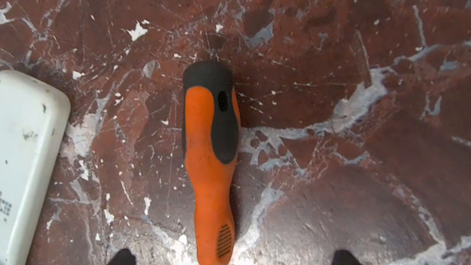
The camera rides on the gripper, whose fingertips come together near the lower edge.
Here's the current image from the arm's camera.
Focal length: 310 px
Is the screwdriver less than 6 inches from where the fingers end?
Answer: yes
